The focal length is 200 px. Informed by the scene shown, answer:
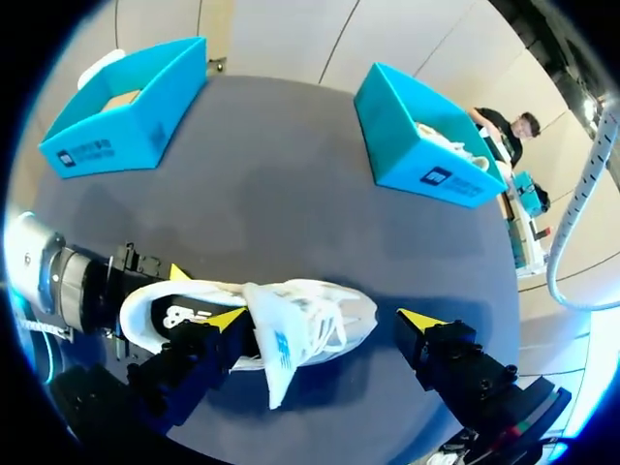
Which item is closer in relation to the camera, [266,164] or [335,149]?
[266,164]

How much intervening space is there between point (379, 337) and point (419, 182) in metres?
0.299

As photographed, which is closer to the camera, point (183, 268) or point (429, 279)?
point (183, 268)

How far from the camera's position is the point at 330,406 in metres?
0.224

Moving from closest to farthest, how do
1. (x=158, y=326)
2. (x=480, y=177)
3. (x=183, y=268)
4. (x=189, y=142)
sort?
(x=158, y=326), (x=183, y=268), (x=189, y=142), (x=480, y=177)

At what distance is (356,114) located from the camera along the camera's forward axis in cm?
44.3

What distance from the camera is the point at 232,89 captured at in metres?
0.356

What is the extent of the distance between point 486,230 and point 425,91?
455 mm

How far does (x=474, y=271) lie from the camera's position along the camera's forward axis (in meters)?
0.406

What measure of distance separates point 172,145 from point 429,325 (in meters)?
0.432

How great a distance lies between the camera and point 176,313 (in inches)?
6.82

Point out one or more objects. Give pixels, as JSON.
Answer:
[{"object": "shoe", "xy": [311, 311]}]

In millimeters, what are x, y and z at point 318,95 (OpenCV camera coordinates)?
(-13, -364, 428)

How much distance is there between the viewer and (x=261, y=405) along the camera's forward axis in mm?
198

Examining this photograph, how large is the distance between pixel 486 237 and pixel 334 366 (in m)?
0.564

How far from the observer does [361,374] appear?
255mm

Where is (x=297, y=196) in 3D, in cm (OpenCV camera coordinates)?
(-4.0, -6.6, 31.6)

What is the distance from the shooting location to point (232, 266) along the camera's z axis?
251 millimetres
